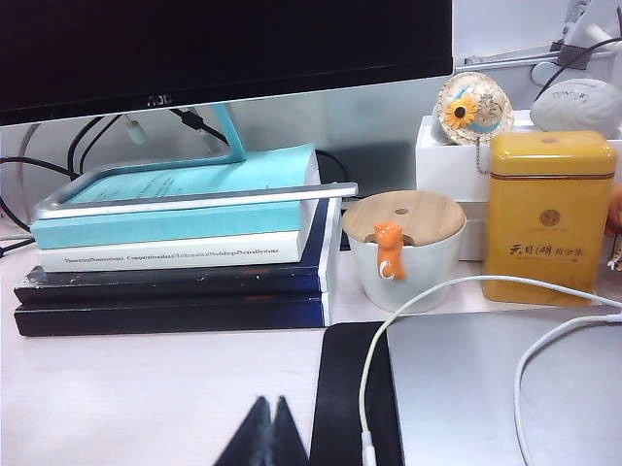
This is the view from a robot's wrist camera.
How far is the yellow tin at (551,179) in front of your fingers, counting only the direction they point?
244mm
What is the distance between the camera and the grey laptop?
305mm
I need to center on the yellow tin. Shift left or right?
right
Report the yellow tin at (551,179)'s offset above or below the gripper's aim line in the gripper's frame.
58mm down
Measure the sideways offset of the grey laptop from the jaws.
101mm right
